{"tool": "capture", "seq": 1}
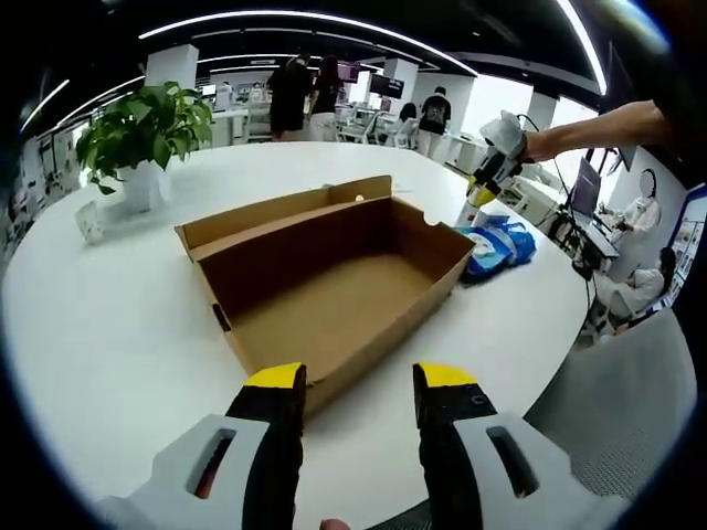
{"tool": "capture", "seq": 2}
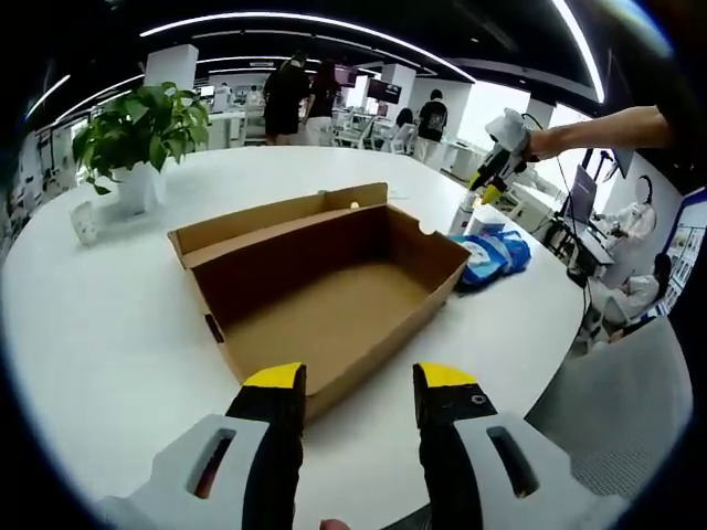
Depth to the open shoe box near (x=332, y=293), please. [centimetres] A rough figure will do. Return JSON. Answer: {"value_cm": 31}
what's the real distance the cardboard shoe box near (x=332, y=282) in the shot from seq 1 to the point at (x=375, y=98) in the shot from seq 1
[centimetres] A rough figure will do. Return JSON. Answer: {"value_cm": 426}
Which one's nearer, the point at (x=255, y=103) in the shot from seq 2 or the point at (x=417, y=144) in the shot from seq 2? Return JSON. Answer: {"value": "point at (x=255, y=103) in the shot from seq 2"}
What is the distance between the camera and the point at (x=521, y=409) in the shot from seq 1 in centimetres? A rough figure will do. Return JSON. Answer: {"value_cm": 19}
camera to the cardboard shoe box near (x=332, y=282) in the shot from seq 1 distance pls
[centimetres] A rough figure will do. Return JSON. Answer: {"value_cm": 31}
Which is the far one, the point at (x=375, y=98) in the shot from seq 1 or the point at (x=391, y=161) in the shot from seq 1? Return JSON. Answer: {"value": "point at (x=375, y=98) in the shot from seq 1"}
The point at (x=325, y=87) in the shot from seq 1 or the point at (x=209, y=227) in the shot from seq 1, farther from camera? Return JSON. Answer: {"value": "point at (x=325, y=87) in the shot from seq 1"}
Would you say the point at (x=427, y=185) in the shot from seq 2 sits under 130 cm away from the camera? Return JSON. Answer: {"value": true}
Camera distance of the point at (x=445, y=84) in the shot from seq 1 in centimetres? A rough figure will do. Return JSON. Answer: {"value_cm": 467}
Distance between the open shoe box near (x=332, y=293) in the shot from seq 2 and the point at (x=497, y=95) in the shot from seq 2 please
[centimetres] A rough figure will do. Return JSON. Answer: {"value_cm": 607}
